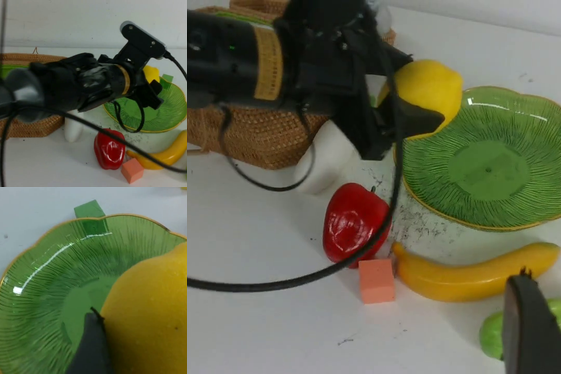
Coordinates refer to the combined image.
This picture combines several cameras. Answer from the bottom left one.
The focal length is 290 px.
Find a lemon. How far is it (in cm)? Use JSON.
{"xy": [181, 303], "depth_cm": 9.3}
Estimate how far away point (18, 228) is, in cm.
45.7
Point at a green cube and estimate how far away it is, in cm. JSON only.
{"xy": [89, 209], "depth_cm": 40.0}
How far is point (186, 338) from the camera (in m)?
0.089
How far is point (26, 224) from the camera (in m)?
0.461
